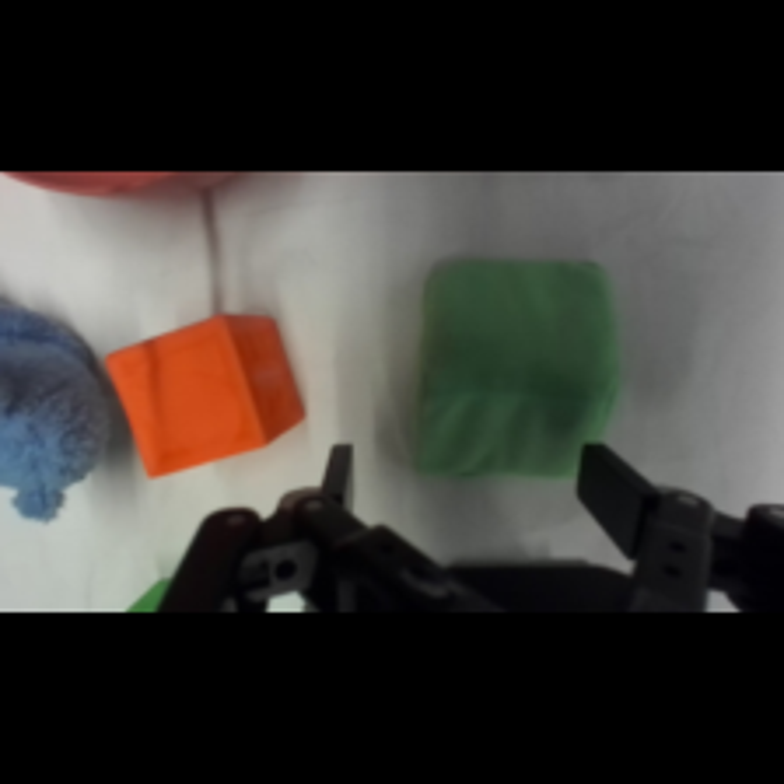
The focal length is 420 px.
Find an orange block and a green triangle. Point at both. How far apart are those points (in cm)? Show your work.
Orange block: at (204, 390), depth ≈ 17.1 cm
Green triangle: at (512, 369), depth ≈ 15.6 cm
Gap in the image plane ≈ 12.0 cm
Depth gap = 17.1 - 15.6 = 1.5 cm
Distance = √(gap in the image plane² + depth gap²) = √(12.0² + 1.5²) = 12.1 cm
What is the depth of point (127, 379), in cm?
17.3
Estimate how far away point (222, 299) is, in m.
0.216
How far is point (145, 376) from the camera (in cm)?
17.3
